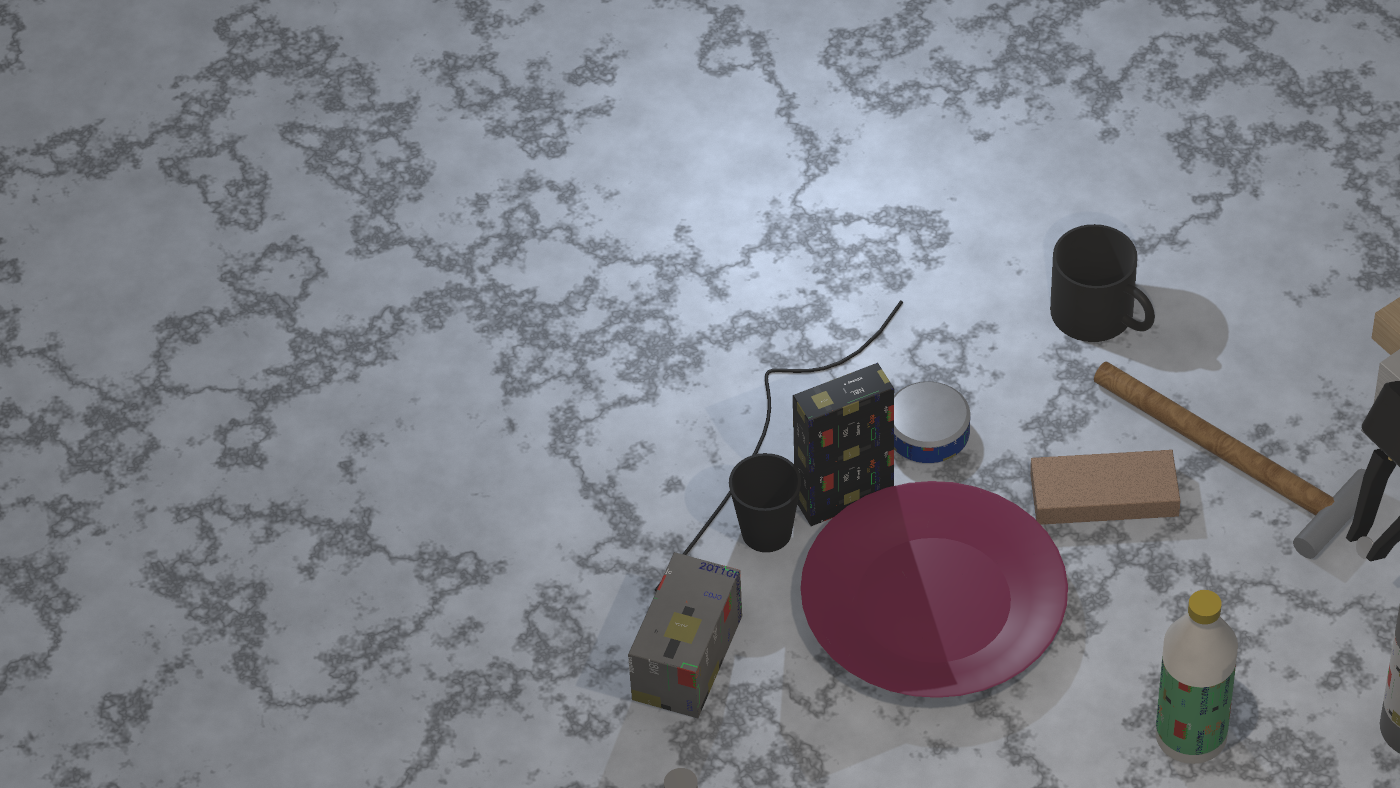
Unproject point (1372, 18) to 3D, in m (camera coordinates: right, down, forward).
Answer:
(0.740, -0.413, 4.508)

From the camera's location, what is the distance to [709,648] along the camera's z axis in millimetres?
3929

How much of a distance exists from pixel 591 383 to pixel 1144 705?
2.233 feet

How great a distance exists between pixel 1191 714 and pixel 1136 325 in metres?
0.523

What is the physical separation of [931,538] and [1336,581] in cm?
40.1

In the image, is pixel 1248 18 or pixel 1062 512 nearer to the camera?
pixel 1062 512

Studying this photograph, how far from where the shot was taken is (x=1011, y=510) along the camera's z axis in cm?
407.4

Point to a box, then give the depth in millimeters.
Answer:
[843, 441], 4015 millimeters

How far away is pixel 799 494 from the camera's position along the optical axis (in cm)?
409.4

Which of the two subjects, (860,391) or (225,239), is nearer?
(860,391)

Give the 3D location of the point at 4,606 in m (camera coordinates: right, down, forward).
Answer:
(-0.691, 0.211, 4.071)

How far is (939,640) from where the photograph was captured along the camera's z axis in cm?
400.2

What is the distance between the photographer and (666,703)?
3957mm

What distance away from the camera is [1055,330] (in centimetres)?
424.6

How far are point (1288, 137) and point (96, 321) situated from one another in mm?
1286

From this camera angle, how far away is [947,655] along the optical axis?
3.990 metres

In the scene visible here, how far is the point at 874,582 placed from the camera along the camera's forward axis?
13.281 ft

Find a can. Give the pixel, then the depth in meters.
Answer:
(930, 422), 4.132 meters
